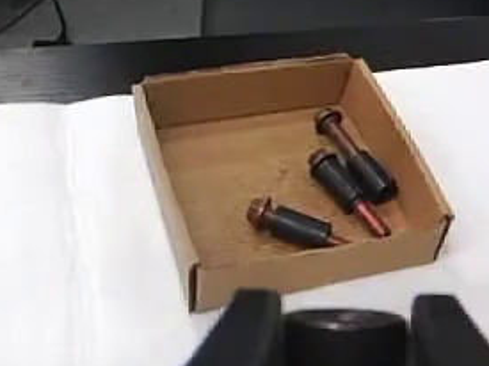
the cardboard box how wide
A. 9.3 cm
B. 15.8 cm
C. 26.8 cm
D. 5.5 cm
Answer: B.
